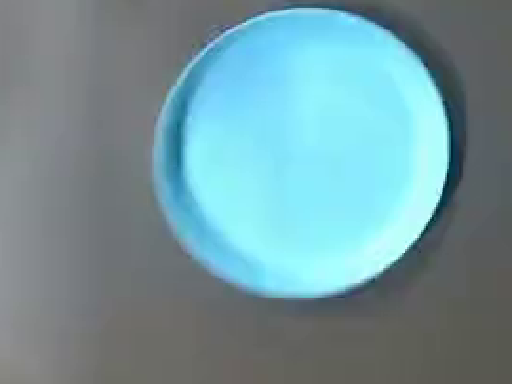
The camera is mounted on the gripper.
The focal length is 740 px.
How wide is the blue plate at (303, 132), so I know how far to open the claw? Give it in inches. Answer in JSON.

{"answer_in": 7.5}

